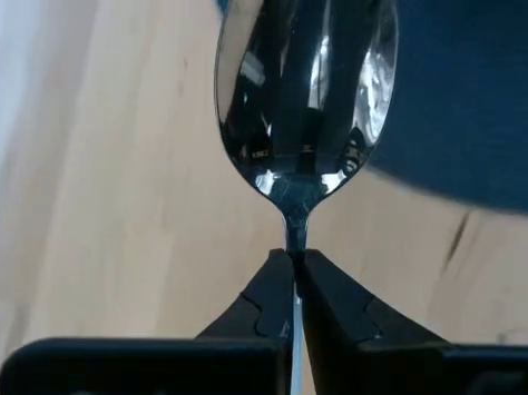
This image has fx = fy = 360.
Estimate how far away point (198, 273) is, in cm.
18.5
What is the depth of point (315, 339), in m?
0.072
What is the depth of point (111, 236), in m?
0.201
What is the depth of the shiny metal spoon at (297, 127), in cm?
10.2
